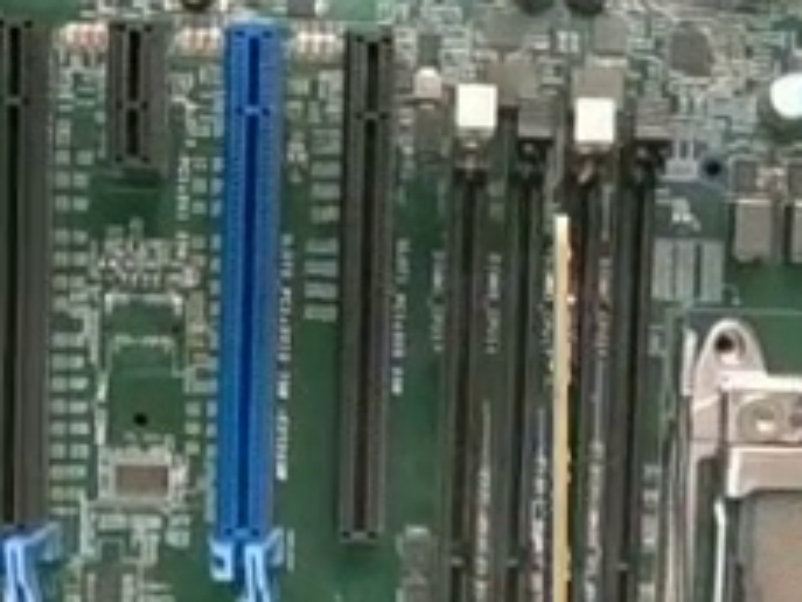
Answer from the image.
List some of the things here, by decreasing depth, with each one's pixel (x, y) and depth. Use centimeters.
black memory slot: [369, 61], 24.3 cm
black expansion slot: [138, 124], 23.8 cm

